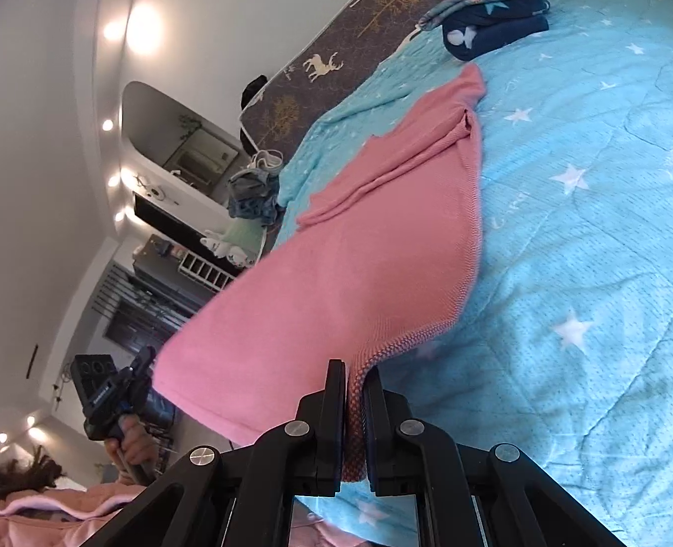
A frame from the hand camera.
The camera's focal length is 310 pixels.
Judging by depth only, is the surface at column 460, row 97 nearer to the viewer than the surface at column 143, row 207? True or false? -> true
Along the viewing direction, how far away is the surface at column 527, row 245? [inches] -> about 6.2 inches
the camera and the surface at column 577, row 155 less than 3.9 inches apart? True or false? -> false
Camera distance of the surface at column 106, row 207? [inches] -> about 121.5 inches
